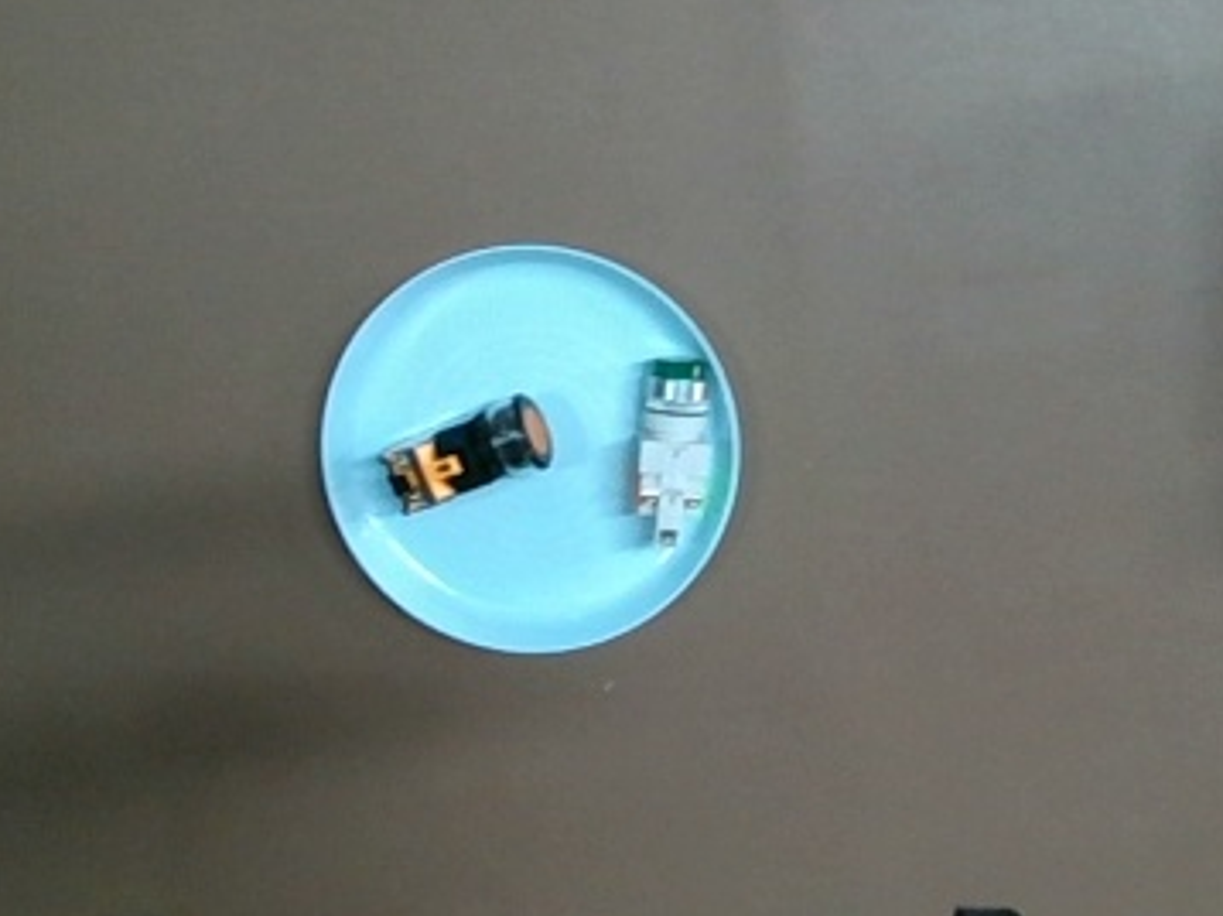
How wide is the light blue plate located at (531,565) from the gripper's point of view?
(A) 7 inches
(B) 13 inches
A
Give me the range from the camera to the light blue plate located at (531,565).
(A) 24 inches
(B) 12 inches
(C) 48 inches
(D) 97 inches
A
